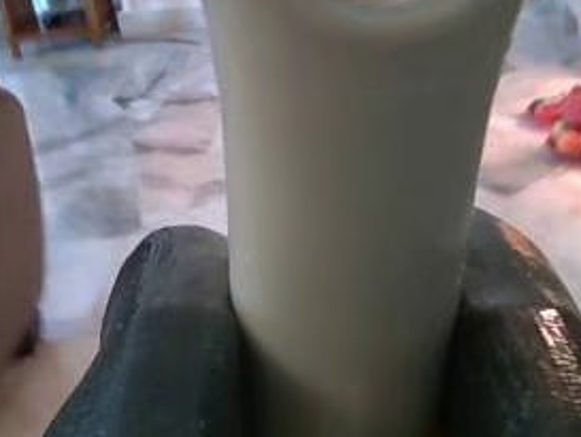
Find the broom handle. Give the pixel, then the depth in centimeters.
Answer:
(358, 111), 6.1 centimeters

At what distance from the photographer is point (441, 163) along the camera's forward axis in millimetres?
65

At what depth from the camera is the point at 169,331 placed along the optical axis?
6.9cm

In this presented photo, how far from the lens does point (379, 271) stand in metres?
0.068

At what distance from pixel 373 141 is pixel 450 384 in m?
0.027

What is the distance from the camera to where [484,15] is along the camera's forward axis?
0.061 metres

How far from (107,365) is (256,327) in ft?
0.043

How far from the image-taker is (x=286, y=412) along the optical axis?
7.7 centimetres

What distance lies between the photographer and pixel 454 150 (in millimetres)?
65

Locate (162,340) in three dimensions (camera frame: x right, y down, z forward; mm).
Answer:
(-10, 10, 68)

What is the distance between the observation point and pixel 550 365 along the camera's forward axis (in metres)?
0.069

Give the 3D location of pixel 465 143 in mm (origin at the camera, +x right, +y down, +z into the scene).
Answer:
(13, -6, 66)

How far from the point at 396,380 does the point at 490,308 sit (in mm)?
11

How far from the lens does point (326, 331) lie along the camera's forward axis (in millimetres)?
71
